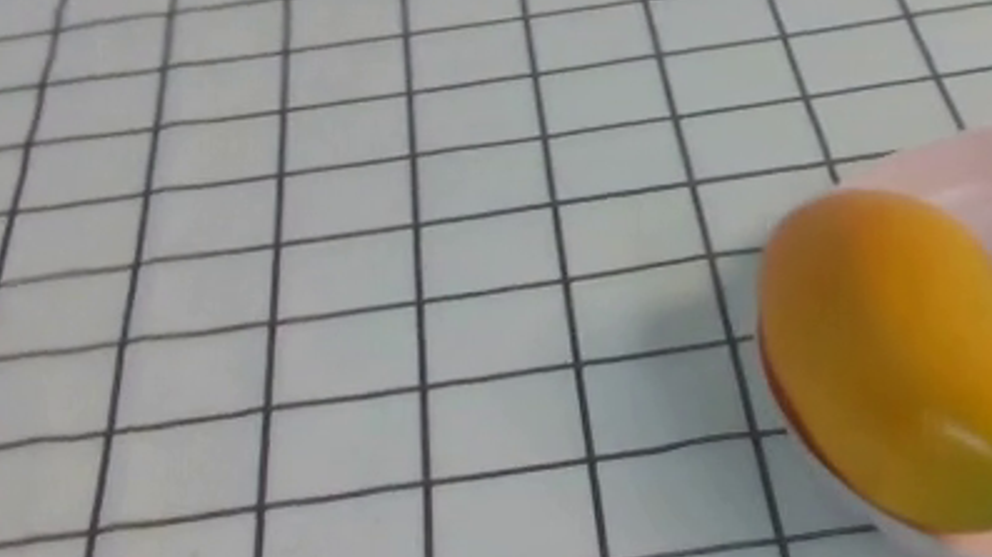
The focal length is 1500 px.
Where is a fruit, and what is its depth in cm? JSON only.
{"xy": [910, 378], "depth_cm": 37.1}
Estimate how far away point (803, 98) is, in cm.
55.1
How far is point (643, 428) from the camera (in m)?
0.45
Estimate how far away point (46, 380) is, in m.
0.49
